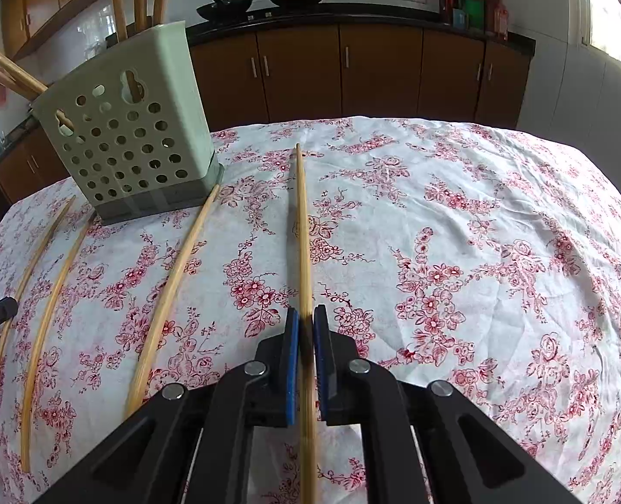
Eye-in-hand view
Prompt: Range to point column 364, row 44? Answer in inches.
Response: 37.0 inches

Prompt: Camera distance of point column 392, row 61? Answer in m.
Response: 0.999 metres

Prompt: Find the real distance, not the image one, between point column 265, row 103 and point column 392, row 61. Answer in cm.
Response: 66.7 centimetres

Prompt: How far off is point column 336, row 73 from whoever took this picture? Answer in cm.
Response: 106.3 centimetres

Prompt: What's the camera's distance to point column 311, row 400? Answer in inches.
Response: 4.1 inches

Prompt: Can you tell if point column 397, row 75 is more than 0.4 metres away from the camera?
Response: yes

